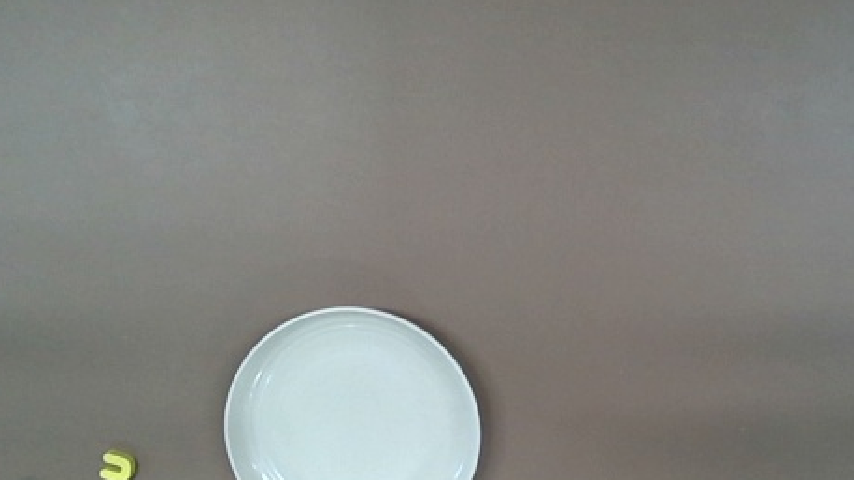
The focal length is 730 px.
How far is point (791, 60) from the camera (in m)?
0.53
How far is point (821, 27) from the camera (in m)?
0.53
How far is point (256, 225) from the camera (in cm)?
55.8
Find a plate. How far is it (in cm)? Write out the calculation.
Location: (354, 413)
Edges: (225, 429), (479, 429)
Size in pixels = 479 - 225 = 254 px
Actual size ~ 19.8 cm
Distance from the camera = focal length * actual size / size in pixels = 730 * 19.8 / 254 = 56.9 cm
